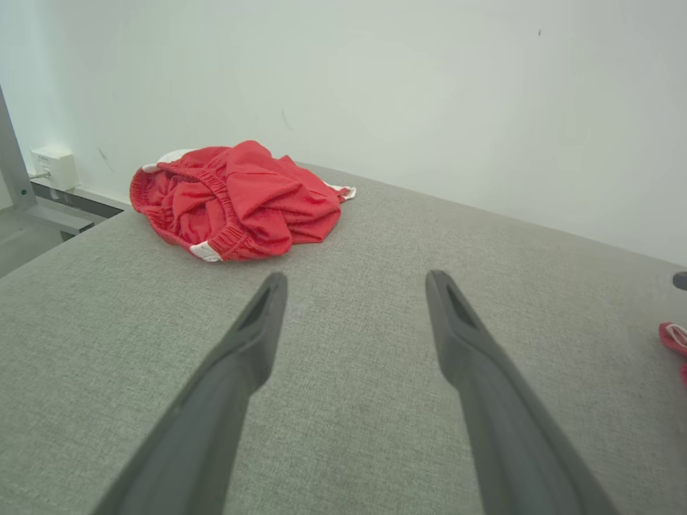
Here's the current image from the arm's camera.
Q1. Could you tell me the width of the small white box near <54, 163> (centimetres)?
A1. I'd estimate 8.6 centimetres.

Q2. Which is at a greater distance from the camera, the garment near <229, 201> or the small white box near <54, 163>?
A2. That's the small white box.

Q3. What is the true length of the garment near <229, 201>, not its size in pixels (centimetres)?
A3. 21.8 centimetres or so.

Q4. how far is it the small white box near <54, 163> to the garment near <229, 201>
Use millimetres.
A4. About 770 millimetres apart.

